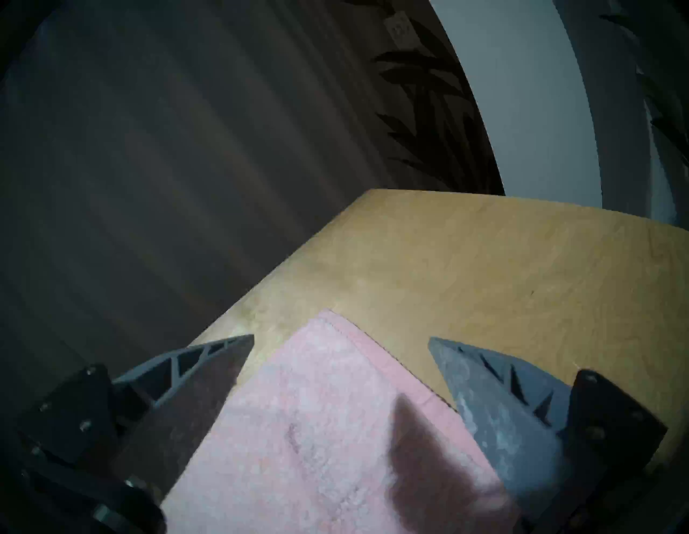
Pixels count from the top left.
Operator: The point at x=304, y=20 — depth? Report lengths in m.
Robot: The camera is 0.823 metres from the point at x=304, y=20.
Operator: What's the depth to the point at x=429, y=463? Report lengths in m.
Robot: 0.141 metres from the camera.
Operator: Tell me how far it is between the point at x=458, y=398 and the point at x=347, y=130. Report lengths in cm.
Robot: Looks like 109.1 centimetres.
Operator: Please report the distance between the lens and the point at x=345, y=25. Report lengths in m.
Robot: It's 0.883 metres away.
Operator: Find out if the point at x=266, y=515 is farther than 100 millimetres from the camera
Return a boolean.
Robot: true
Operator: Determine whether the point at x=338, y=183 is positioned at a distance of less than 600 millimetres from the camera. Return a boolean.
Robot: false
